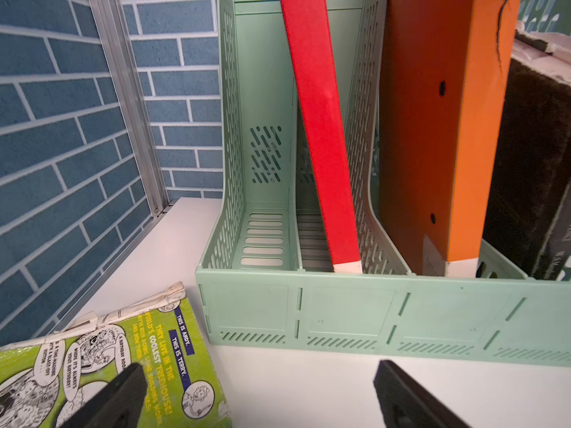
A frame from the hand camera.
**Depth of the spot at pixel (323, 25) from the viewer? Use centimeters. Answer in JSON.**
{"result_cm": 11.8}

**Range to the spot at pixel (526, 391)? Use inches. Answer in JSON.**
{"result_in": 8.2}

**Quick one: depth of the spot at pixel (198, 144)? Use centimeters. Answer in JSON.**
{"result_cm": 45.8}

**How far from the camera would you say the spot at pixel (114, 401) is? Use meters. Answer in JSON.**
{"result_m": 0.064}

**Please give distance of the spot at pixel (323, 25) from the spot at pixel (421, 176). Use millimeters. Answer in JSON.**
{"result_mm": 139}

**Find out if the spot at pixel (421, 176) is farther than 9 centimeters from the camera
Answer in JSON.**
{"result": true}

